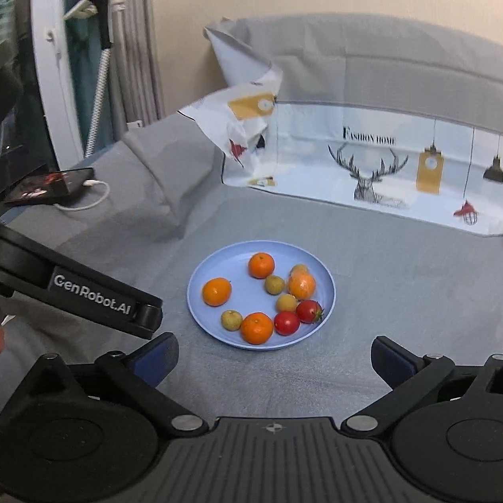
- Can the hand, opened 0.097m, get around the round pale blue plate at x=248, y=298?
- No
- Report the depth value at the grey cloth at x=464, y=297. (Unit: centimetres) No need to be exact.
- 38cm
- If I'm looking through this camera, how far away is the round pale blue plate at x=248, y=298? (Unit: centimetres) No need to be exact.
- 38cm
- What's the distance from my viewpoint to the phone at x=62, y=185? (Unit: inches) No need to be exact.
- 12in
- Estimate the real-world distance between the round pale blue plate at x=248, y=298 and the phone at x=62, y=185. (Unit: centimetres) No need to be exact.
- 30cm
